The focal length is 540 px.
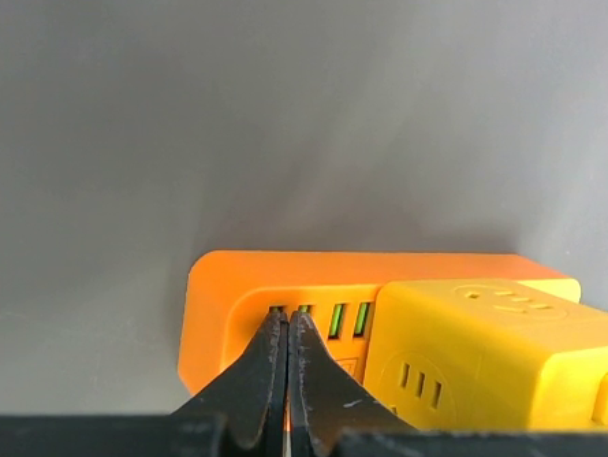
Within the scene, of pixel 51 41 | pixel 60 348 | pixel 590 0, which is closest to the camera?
pixel 51 41

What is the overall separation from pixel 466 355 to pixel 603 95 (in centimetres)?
16.5

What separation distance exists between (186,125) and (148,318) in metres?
0.059

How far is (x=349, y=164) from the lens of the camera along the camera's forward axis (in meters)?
0.182

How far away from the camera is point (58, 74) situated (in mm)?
130

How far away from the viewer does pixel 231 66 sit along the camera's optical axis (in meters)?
0.152

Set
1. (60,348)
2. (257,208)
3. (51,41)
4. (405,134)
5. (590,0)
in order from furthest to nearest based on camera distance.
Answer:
(590,0), (405,134), (257,208), (60,348), (51,41)

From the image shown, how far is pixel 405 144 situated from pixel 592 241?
5.43 inches

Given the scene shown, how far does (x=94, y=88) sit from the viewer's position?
0.135m

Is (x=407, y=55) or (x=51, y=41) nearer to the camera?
(x=51, y=41)

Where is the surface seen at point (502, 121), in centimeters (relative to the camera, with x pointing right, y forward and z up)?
(7.7, 21.3, 4.2)

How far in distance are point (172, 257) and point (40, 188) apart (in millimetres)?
42

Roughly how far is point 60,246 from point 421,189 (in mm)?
126

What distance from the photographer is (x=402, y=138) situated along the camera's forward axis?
0.623 feet

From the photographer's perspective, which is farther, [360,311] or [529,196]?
[529,196]

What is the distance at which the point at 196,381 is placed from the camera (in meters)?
0.154

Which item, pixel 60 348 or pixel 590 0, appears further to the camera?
pixel 590 0

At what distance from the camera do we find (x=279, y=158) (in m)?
0.168

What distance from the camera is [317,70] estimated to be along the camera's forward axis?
166mm

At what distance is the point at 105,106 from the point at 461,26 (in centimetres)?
12.3

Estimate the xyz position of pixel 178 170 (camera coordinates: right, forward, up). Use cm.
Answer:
(-3.6, 15.3, 1.6)

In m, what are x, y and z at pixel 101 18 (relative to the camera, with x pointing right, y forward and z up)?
(-0.050, 0.132, 0.052)

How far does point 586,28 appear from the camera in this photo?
0.221 m
